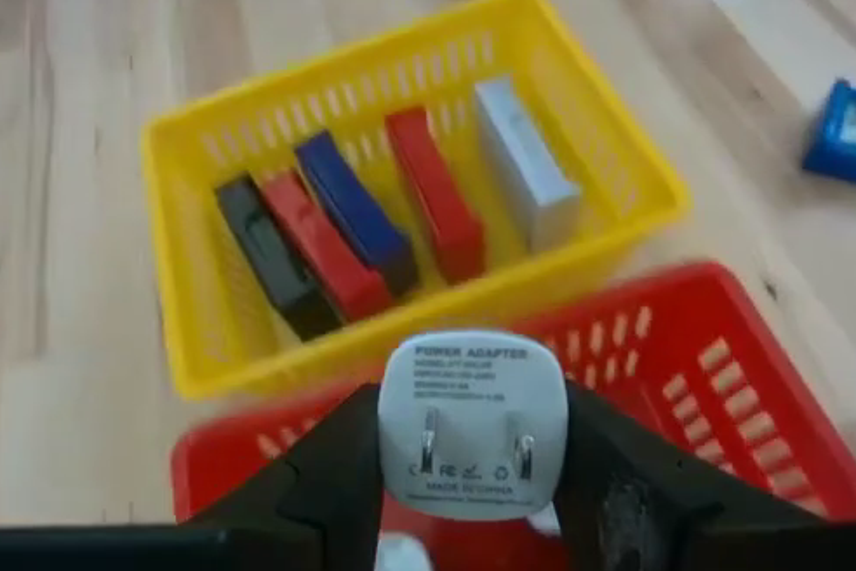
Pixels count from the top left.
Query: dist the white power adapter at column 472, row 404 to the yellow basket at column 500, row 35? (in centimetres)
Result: distance from the white power adapter at column 472, row 404 to the yellow basket at column 500, row 35 is roughly 17.3 centimetres
